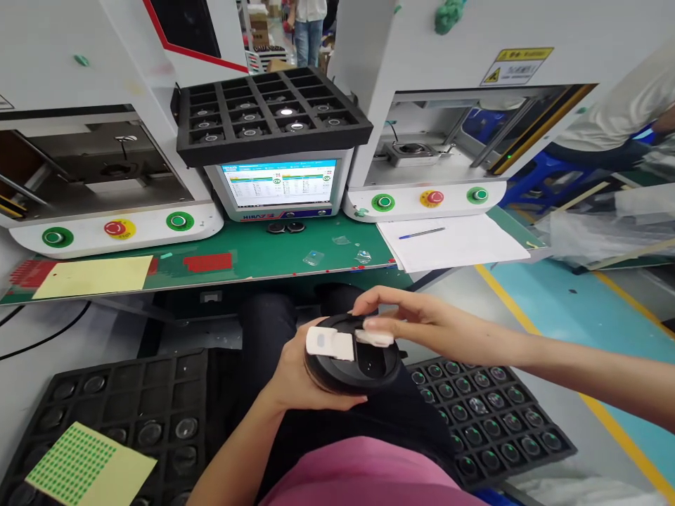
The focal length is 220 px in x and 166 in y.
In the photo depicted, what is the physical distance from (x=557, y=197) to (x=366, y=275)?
1543mm

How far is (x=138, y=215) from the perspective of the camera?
44.0cm

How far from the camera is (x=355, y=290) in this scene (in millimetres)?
1018

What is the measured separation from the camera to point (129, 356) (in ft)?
2.382

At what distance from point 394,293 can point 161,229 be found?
523 millimetres

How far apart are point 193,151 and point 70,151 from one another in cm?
61.8

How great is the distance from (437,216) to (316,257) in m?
0.352

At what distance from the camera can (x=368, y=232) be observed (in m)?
0.585

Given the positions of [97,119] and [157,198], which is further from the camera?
[157,198]

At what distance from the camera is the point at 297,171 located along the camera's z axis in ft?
1.445

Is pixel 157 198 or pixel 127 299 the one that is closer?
pixel 157 198

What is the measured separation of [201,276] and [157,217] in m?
0.208

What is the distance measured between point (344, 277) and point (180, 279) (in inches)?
26.24

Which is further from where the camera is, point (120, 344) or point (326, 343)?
point (120, 344)

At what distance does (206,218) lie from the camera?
478 millimetres

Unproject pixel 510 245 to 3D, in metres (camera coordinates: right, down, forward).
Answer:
(0.408, -0.022, 0.614)

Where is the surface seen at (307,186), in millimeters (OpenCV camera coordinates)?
(-67, -190, 483)

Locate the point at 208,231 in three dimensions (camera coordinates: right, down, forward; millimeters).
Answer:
(-305, -67, 490)

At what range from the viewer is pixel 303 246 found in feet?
1.724

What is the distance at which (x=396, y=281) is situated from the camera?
3.493ft

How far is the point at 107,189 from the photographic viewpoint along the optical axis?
429 mm

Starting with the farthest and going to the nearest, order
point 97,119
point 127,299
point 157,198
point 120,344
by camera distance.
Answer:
1. point 120,344
2. point 127,299
3. point 157,198
4. point 97,119

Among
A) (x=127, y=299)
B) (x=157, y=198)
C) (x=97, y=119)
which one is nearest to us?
(x=97, y=119)
